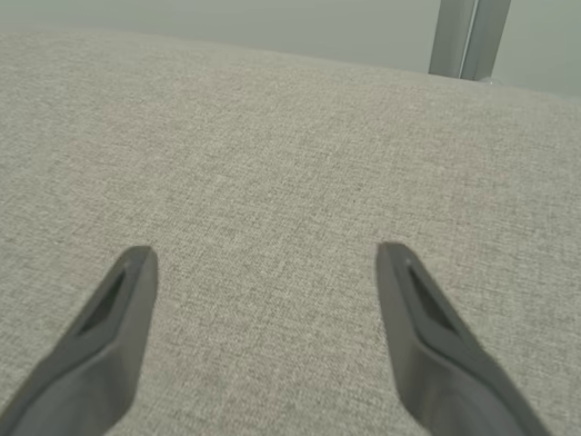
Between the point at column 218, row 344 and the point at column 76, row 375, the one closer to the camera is the point at column 76, row 375.
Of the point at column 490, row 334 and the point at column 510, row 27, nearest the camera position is the point at column 490, row 334.
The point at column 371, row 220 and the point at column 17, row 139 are 167 mm apart.
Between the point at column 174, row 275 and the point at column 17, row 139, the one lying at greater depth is the point at column 17, row 139.
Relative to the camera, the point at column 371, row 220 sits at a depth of 207 mm.
